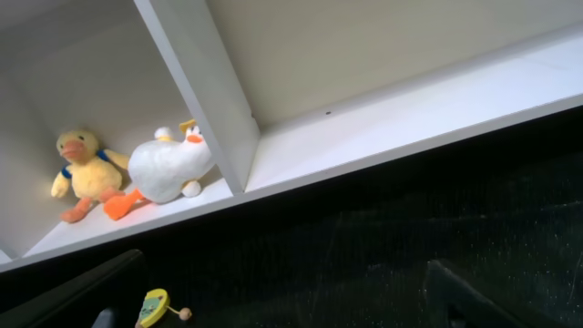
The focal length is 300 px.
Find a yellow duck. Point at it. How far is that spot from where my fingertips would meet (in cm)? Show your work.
Where the fingertips would meet: pixel (290, 258), depth ≈ 9.9 cm
Yellow duck: pixel (94, 177), depth ≈ 42.4 cm
Ahead = object depth - fingertip depth = 42.4 - 9.9 = 32.5 cm
Right of the fingertips ≈ -28.0 cm
Down from the fingertips ≈ -1.6 cm
Distance = √(ahead² + right² + down²) = √(32.5² + (-28.0)² + (-1.6)²) = 42.9 cm
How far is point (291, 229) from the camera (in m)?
0.38
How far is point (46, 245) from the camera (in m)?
0.38
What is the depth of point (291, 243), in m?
0.36
